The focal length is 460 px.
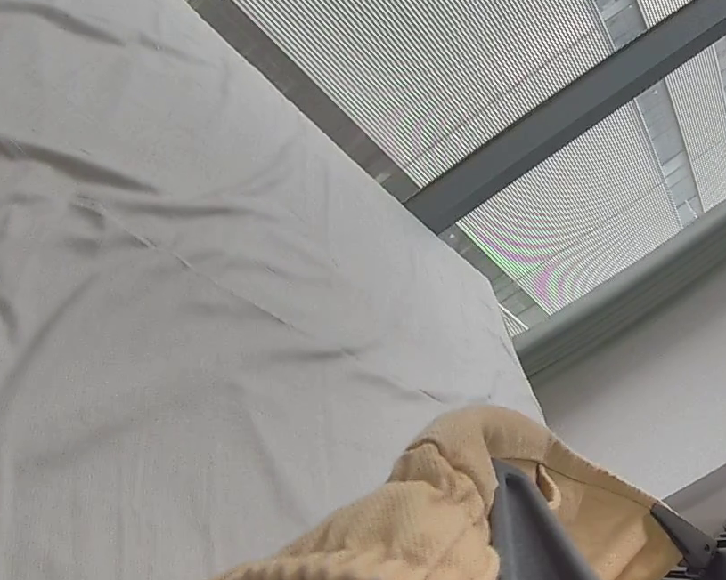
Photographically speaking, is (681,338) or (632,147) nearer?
(632,147)

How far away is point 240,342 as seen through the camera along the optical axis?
55.0 cm

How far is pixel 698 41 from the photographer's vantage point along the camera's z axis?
41.31 inches

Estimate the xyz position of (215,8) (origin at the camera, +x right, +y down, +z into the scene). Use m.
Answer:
(-0.398, -0.682, 1.024)

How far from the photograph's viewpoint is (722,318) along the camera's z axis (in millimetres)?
1648

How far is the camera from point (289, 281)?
0.70 meters

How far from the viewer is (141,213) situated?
521 millimetres

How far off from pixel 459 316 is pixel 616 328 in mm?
1114

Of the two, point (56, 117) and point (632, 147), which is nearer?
point (56, 117)

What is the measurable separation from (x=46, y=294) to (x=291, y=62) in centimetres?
99.0

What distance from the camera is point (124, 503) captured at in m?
0.35

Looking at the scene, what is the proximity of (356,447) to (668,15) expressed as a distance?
1.55 m

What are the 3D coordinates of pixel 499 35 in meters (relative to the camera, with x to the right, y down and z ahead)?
(0.373, -0.734, 1.159)

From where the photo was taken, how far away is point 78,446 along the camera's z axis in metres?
0.34

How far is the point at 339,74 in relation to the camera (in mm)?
1202

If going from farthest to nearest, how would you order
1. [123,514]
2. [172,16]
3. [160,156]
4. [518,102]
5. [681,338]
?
[681,338] → [518,102] → [172,16] → [160,156] → [123,514]

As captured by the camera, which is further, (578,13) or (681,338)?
(681,338)

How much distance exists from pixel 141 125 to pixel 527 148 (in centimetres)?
112.5

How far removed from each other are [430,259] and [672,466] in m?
1.39

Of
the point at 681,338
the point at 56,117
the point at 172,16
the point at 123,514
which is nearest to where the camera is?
the point at 123,514

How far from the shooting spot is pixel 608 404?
1.89 meters

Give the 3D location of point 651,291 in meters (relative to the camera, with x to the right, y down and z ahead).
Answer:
(1.236, 0.034, 1.751)

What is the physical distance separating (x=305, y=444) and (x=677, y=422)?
1797mm
